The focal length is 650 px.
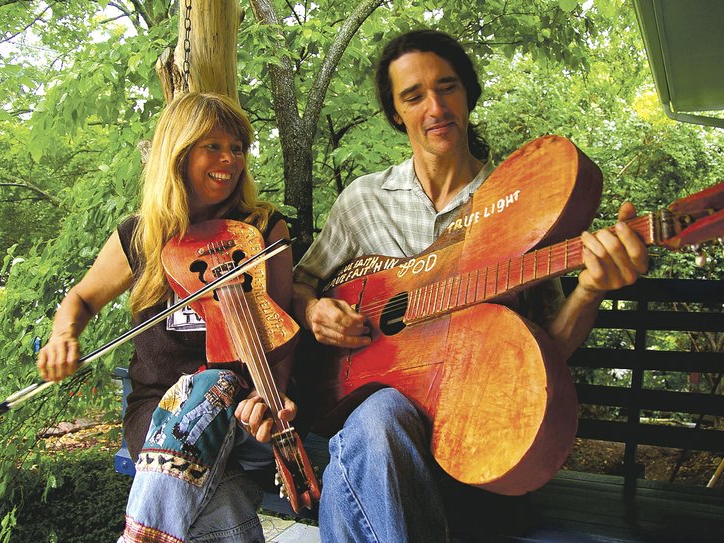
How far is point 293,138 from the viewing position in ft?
12.1

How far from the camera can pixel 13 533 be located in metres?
3.78

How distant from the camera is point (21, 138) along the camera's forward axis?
5.46 metres

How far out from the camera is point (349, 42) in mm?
3834

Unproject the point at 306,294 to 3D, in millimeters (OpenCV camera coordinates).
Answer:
(-165, 69, 1931)

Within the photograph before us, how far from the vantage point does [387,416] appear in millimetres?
1378

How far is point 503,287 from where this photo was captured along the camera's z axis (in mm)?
1338

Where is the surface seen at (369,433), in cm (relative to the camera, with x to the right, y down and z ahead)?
(2, 34, 137)

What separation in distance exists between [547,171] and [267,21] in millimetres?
2570

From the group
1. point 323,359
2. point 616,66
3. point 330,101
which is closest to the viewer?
point 323,359

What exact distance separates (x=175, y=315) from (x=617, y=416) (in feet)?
16.1

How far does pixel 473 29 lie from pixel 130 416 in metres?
3.58

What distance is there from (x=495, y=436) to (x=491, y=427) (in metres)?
0.02

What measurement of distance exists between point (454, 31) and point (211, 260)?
11.1ft

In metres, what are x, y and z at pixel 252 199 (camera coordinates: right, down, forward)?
(-0.32, -0.21, 1.91)

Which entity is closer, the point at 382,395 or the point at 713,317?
the point at 382,395

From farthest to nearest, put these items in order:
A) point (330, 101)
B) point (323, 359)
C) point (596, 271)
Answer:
point (330, 101), point (323, 359), point (596, 271)

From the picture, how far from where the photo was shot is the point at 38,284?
300 centimetres

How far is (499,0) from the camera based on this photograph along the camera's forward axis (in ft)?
13.9

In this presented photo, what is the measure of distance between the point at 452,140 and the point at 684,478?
3.83 meters

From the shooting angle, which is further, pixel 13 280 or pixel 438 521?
pixel 13 280

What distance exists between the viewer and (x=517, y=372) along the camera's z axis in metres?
1.25

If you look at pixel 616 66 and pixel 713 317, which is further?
pixel 616 66
